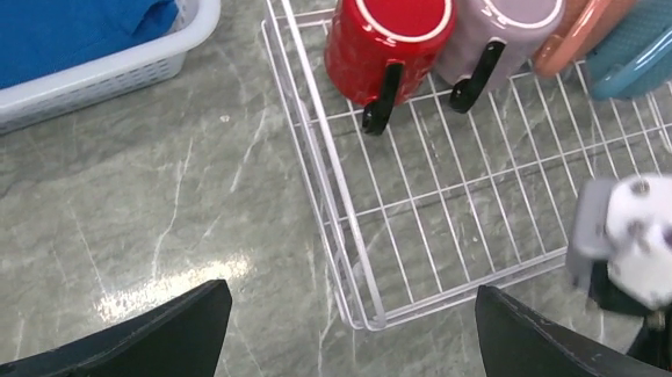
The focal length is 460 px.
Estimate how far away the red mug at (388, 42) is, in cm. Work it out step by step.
Real size ~ 8.0 cm
Endpoints: (335, 11), (431, 67)
Apparent size = sqrt((431 - 335)**2 + (67 - 11)**2) = 111 px
Distance = focal length * real size / apparent size = 460 * 8.0 / 111 = 33.2 cm
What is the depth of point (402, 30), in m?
0.308
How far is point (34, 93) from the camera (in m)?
0.272
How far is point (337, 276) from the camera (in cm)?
40.1
